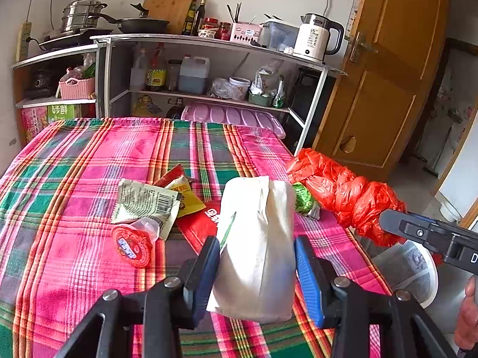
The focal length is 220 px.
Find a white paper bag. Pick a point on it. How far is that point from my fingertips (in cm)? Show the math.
Where the fingertips would meet: at (255, 241), depth: about 13.1 cm
White paper bag: at (254, 287), depth: about 9.4 cm
Forward = object depth - fingertip depth = 9.4 - 13.1 = -3.7 cm
Right of the fingertips: about 0.0 cm
Down from the fingertips: about 1.4 cm
Straight-line distance = sqrt(forward^2 + right^2 + down^2) = sqrt((-3.7)^2 + 0.0^2 + 1.4^2) = 4.0 cm
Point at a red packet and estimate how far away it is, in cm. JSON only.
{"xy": [199, 224], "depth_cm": 23.2}
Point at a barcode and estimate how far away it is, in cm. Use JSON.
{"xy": [164, 201], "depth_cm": 23.0}
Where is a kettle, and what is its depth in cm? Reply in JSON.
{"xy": [314, 34], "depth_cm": 75.2}
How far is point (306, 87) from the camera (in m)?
1.20
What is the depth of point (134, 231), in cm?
15.9
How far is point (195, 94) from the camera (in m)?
1.11
